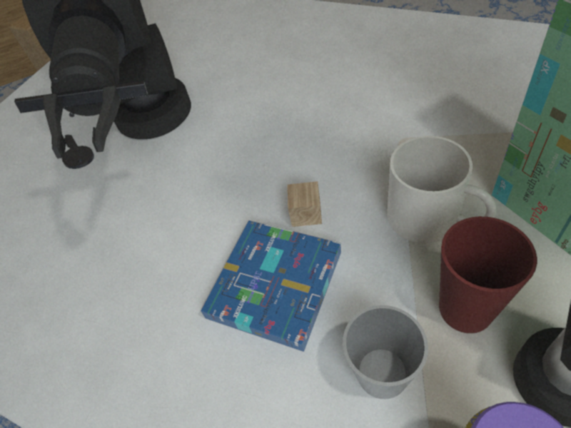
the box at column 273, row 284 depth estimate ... 20.5 inches
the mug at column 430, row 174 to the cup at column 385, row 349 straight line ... 9.0 inches
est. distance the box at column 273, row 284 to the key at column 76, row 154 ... 9.9 inches
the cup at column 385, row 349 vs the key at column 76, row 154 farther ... the cup
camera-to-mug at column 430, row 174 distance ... 22.6 inches
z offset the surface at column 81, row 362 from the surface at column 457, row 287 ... 4.5 inches
